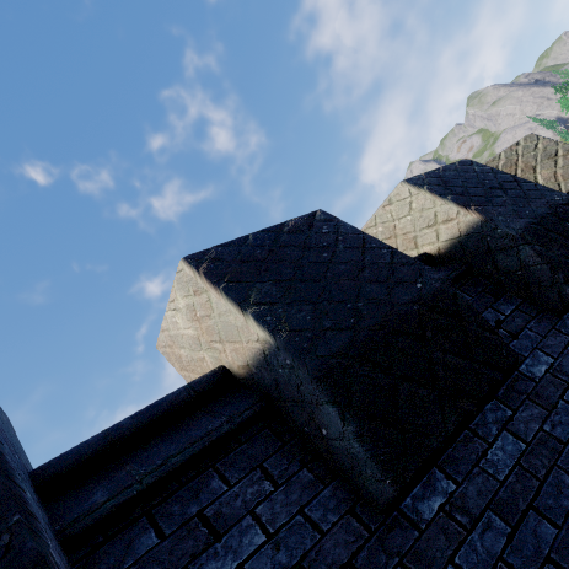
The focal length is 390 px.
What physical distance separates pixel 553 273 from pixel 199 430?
303 cm

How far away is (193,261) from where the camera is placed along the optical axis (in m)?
2.46

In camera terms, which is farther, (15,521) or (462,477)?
(462,477)

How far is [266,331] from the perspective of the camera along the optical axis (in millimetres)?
2046

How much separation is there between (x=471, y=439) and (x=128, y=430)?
1955 millimetres

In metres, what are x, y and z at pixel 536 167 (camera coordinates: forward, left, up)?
(5.72, -3.47, 1.58)

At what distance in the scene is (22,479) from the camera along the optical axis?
1.40 m

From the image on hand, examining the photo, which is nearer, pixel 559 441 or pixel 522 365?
pixel 559 441

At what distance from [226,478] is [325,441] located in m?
0.53

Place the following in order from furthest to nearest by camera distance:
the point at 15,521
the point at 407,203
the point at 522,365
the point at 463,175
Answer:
the point at 463,175, the point at 407,203, the point at 522,365, the point at 15,521

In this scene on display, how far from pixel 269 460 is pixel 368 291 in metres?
1.13

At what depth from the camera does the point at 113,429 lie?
6.70 feet

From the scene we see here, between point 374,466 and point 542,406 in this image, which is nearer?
point 374,466

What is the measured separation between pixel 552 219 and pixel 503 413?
217 cm

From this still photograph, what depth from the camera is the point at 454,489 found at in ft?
6.52

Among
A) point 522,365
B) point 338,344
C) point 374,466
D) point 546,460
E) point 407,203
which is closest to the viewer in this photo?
point 374,466

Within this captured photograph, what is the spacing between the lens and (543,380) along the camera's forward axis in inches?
107

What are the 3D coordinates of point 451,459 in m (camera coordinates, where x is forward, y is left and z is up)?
(2.13, -0.93, -0.98)

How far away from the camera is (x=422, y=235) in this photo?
4.00 meters

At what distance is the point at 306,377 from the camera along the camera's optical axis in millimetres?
1872

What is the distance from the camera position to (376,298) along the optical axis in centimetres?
237

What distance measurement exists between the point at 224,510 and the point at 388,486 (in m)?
0.77

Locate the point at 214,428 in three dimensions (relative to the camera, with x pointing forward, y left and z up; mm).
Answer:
(2005, 371, -763)
